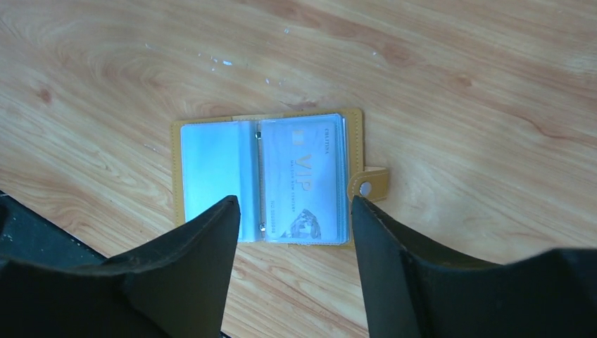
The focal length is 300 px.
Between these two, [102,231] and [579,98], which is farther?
[102,231]

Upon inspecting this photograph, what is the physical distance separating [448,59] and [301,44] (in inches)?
4.09

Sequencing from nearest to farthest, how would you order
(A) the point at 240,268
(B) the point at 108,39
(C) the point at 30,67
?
(A) the point at 240,268, (B) the point at 108,39, (C) the point at 30,67

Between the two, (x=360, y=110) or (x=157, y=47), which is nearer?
(x=360, y=110)

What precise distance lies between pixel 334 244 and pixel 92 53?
0.277 meters

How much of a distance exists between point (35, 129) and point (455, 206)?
38.9 centimetres

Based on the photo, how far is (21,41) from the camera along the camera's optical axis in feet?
0.979

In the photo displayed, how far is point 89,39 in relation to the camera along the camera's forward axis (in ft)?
0.911

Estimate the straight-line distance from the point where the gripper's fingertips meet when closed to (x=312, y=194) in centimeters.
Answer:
7.6

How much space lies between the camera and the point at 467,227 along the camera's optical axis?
0.206 m

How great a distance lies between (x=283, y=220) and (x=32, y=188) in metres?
0.272

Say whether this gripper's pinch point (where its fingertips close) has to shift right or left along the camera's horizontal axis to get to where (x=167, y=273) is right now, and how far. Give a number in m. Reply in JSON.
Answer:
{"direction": "left", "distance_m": 0.023}

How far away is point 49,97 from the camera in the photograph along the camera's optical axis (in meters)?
0.293

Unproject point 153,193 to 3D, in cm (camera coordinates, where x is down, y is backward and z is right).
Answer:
(2.4, -26.9, -12.7)

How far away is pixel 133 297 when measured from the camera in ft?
0.175

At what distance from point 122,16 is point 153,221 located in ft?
0.608

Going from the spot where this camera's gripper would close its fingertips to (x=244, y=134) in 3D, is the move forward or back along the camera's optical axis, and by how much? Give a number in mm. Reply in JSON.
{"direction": "forward", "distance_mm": 84}

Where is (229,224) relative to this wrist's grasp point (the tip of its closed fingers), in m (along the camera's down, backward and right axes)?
(0.005, 0.027, -0.021)

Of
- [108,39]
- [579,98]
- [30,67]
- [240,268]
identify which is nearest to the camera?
[579,98]

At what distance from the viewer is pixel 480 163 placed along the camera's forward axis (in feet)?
0.664

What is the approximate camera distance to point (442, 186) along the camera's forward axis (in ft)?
0.686

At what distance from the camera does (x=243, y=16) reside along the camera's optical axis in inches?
9.41

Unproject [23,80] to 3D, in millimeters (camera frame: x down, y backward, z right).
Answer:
(-87, -300, -273)

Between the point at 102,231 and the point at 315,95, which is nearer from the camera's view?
the point at 315,95

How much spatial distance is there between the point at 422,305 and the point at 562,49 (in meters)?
0.214

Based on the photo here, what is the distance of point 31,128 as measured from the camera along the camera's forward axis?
0.989 feet

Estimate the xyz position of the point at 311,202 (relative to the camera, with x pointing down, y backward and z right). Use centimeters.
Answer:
(2.6, -22.3, 1.2)
